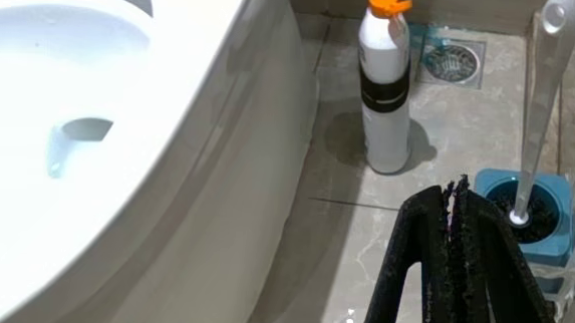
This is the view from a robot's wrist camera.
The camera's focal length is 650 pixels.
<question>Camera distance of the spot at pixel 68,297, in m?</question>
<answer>Depth: 0.410 metres.</answer>
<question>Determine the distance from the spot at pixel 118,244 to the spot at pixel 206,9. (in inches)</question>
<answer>Looks like 7.6 inches.</answer>
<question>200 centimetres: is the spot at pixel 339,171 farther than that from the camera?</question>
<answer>no</answer>
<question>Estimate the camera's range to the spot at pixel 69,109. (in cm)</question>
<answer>It's 70.2 centimetres away.</answer>
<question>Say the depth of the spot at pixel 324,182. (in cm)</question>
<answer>Around 90.7 centimetres.</answer>
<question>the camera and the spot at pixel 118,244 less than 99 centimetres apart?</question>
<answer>yes</answer>
